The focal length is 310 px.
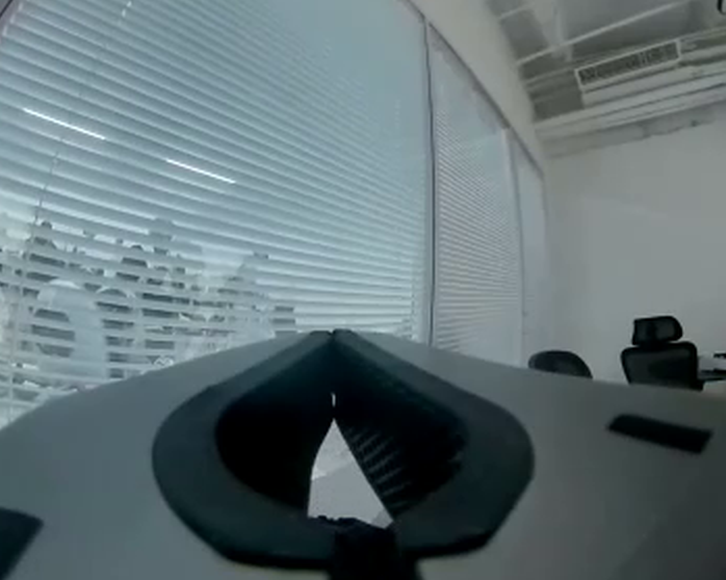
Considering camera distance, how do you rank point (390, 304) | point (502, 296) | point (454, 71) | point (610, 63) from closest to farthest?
1. point (390, 304)
2. point (454, 71)
3. point (502, 296)
4. point (610, 63)

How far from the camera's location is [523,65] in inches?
96.09

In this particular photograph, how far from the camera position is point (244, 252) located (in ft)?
1.699

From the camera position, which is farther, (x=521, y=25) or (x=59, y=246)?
(x=521, y=25)

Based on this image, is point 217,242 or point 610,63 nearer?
point 217,242

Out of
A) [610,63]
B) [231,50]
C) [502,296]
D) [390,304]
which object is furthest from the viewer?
[610,63]

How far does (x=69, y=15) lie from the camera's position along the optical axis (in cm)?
22.5

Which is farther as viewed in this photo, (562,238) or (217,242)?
(562,238)

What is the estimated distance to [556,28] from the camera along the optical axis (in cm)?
189.1

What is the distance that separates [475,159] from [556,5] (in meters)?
2.077

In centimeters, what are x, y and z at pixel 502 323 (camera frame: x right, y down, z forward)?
(67.3, 18.3, 152.8)

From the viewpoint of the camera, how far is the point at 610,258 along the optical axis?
2.546 meters

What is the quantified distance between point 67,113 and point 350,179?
574mm

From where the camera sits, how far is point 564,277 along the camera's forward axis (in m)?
2.740

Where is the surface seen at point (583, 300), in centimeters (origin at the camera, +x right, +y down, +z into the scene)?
(198.5, 19.5, 264.6)

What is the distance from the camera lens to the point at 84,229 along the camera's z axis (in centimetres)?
32.6

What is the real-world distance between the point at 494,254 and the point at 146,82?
145.4 cm

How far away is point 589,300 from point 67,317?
10.935ft

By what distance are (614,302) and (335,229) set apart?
2.949 m

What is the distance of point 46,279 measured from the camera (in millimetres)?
298

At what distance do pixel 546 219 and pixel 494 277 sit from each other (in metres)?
1.600

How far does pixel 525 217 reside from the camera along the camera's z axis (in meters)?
1.972

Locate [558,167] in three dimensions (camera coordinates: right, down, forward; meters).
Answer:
(2.067, -1.146, 2.830)
